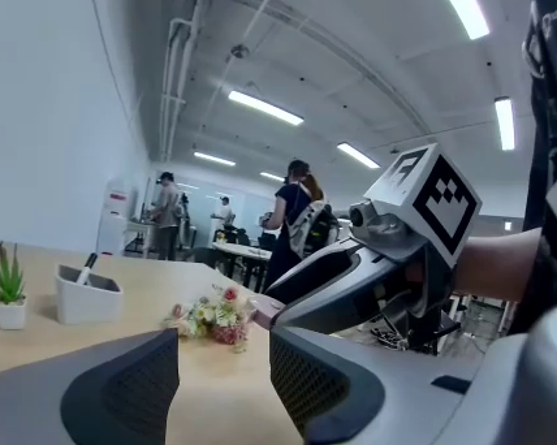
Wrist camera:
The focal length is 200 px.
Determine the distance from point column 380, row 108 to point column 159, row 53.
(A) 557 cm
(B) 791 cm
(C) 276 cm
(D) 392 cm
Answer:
(D)
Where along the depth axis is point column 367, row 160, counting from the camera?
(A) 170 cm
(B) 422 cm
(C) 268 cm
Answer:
(B)
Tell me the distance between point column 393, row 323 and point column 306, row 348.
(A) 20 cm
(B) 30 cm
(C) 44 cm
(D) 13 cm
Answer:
(D)
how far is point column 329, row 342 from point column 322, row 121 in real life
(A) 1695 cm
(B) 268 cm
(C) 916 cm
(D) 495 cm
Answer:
(D)
